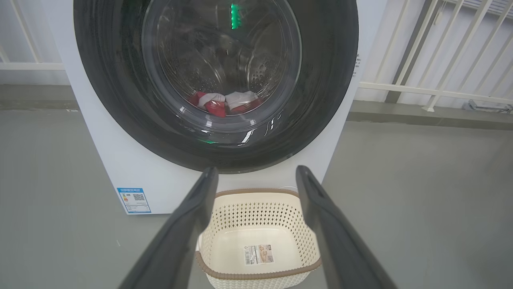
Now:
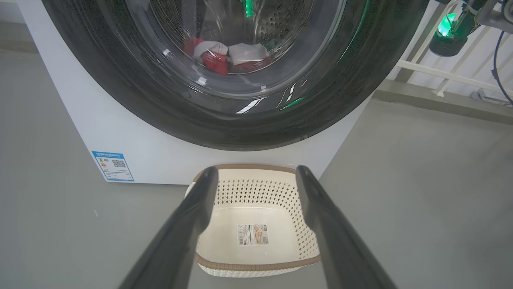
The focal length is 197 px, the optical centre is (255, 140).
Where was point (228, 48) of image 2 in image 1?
[225, 96]
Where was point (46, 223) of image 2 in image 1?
[77, 254]
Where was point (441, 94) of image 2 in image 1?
[431, 109]
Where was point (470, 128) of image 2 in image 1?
[465, 139]
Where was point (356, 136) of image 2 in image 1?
[352, 157]
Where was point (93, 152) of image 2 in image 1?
[117, 189]
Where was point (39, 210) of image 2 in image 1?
[70, 243]
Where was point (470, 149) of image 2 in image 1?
[467, 158]
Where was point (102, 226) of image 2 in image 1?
[125, 254]
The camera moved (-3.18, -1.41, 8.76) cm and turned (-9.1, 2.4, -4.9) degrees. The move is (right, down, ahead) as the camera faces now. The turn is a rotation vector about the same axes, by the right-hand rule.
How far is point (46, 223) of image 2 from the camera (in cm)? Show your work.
In image 1: (77, 254)
Lens distortion: too large to triangulate
Depth by eye ≈ 44.5 cm
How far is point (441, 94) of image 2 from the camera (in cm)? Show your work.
In image 1: (431, 109)
Lens distortion: too large to triangulate
Depth by eye ≈ 124.5 cm
